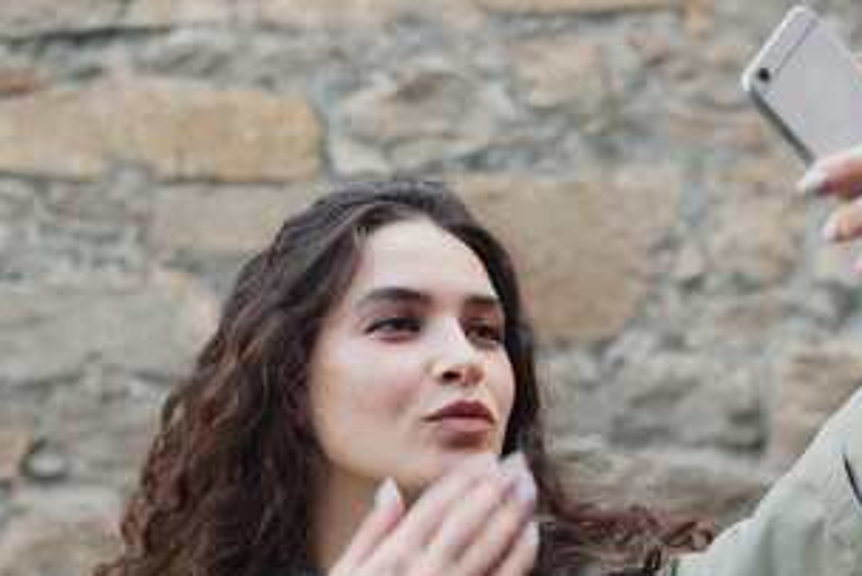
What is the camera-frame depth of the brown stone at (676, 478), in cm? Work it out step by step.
Opposite edges: (554, 459), (760, 496)
Physical size across the view: about 33.5 cm
Size in pixels = sqrt((760 - 554)^2 + (496 - 459)^2) = 209 px
Focal length: about 1700 px
Distance from the camera = focal length * physical size / size in pixels = 1700 * 33.5 / 209 = 272.5 cm
